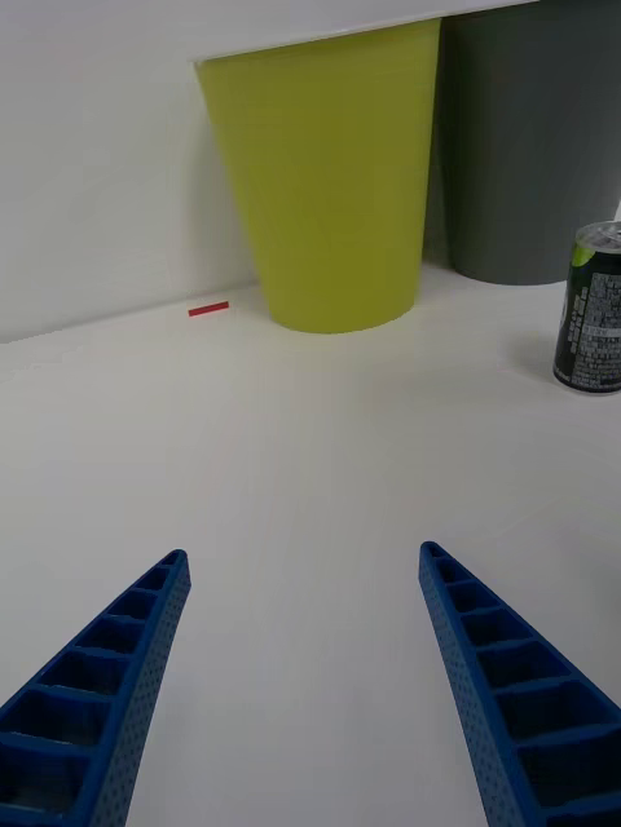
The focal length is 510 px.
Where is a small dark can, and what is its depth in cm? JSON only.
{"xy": [591, 310], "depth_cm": 32.0}
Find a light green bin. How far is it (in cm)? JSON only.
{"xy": [333, 175], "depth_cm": 38.7}
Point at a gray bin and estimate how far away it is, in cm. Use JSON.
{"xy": [531, 141], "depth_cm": 42.5}
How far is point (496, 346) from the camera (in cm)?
42.3
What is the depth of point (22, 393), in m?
0.480
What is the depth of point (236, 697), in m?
0.213
